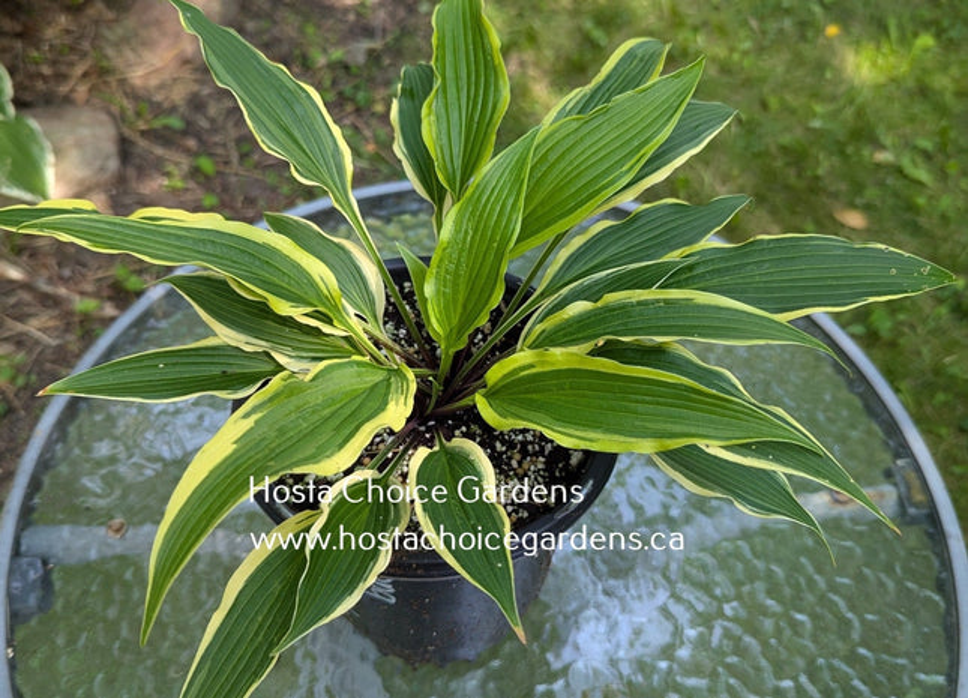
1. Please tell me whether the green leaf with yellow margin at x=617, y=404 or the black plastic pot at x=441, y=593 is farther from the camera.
The black plastic pot.
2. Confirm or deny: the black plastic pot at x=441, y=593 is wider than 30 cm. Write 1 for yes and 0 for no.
0
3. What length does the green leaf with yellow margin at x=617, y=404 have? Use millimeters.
176 mm or so.
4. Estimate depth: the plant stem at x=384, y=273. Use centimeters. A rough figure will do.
Somewhere near 77 cm.
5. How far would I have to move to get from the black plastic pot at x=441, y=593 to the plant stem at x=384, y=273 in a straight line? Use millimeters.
I get 211 mm.
